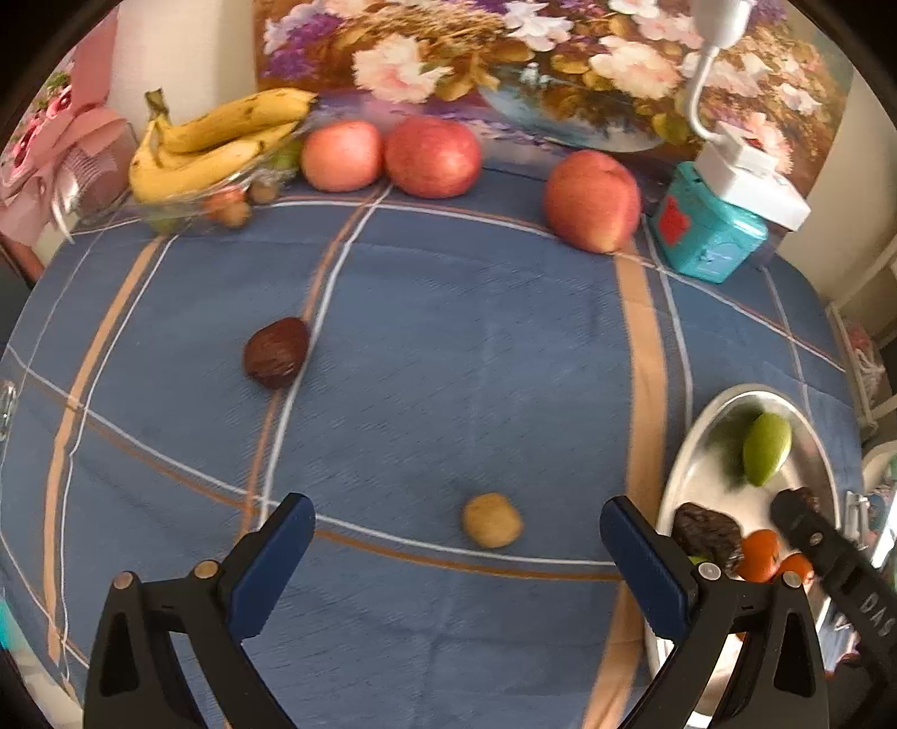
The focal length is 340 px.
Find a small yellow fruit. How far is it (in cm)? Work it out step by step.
Position in the image: (490, 520)
Endpoints: (471, 538), (511, 503)
Span in pixels = sqrt((511 - 471)**2 + (538 - 503)**2) = 53 px
Actual span ~ 2.3 cm
Distance from the camera = focal length * actual span / span in pixels = 340 * 2.3 / 53 = 14.8 cm
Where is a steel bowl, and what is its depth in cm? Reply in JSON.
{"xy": [708, 474], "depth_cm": 16.8}
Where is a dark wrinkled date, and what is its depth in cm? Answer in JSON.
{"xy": [275, 353], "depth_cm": 15.6}
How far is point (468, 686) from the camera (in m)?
0.121
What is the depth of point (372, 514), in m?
0.152
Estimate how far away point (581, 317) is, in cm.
19.7
